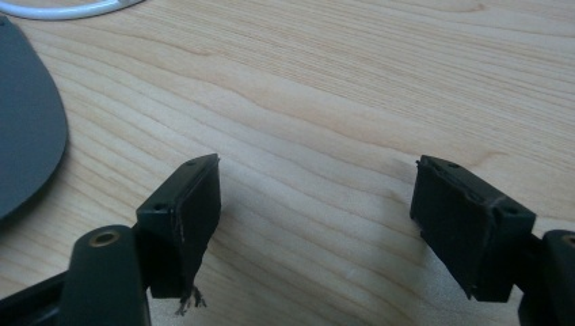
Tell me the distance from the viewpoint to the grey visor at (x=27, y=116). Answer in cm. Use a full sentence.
The z-distance from the camera to the grey visor at (x=27, y=116) is 12.4 cm.
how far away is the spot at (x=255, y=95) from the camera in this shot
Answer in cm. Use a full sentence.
The estimated depth of the spot at (x=255, y=95) from the camera is 13.4 cm.
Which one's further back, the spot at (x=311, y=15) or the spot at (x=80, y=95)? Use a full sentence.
Checking the spot at (x=311, y=15) against the spot at (x=80, y=95), the farther from the camera turns out to be the spot at (x=311, y=15).
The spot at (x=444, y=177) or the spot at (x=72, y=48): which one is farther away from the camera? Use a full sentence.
Between the spot at (x=444, y=177) and the spot at (x=72, y=48), the object deeper in the scene is the spot at (x=72, y=48).
